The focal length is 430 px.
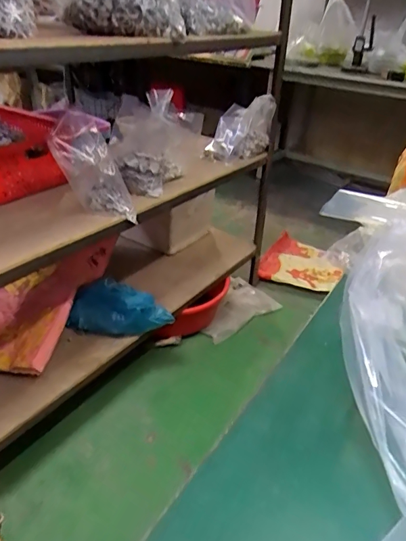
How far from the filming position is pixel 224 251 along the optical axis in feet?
5.446

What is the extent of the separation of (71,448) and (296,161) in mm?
2128

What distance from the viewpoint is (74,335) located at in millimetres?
1190

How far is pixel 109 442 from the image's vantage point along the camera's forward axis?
3.697ft

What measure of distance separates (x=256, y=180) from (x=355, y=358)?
2417mm

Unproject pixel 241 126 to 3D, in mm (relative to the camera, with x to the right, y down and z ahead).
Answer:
(123, -464, 1372)

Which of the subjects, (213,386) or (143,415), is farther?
(213,386)

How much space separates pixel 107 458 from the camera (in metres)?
1.090

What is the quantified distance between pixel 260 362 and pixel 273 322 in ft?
0.597

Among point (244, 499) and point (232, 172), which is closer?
point (244, 499)

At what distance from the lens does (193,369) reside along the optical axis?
1.414 m

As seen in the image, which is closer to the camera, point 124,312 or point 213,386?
point 124,312

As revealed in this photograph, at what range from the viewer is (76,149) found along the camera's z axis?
0.921 meters

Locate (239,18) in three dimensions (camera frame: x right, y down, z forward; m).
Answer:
(0.092, -0.629, 1.065)

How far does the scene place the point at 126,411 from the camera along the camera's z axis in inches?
48.33

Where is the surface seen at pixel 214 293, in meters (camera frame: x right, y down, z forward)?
(0.036, 0.075, 1.366)

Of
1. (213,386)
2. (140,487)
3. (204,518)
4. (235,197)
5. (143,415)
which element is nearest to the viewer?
(204,518)

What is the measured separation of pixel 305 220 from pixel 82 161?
1464mm

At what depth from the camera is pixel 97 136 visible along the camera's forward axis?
97.4cm

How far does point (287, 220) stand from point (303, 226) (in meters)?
0.086

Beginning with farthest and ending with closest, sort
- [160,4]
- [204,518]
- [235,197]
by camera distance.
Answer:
[235,197] → [160,4] → [204,518]

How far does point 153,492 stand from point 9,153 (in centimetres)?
91.0

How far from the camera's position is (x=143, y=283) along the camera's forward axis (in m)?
1.461
